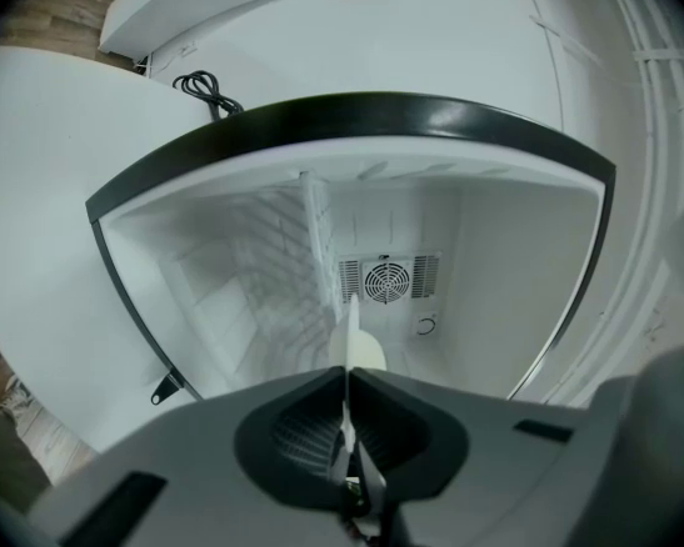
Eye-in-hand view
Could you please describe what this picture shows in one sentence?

A gripper is reaching towards an open, white-lined compartment with a dark rim, which has a round fan grille at the back and a black cable lying nearby.

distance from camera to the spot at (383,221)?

286 mm.

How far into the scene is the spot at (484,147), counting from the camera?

68 mm.

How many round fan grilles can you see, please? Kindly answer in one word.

One

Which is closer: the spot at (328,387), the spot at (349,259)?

The spot at (328,387).

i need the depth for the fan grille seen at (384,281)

321 mm.

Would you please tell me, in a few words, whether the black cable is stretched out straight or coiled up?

Coiled up in loops

